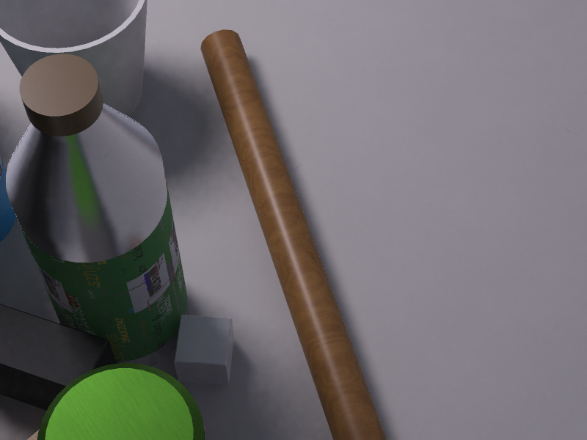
The cube at pixel <204, 350> appears at a camera distance of 57 cm.
Along the camera's viewing axis, the bottle at pixel <97, 213> is 46 cm out.
By my estimate, point <171, 325> is 57 cm from the camera.
In this image, the depth of point <188, 355> is roughly 56 cm.
In this image, the depth of point <67, 101> is roughly 43 cm.
In the depth comparison of point <111, 257> and point <112, 86>, the closer one is point <111, 257>.
Between point <24, 350> and point <224, 112>, the one that lies farther from the camera is point <224, 112>.
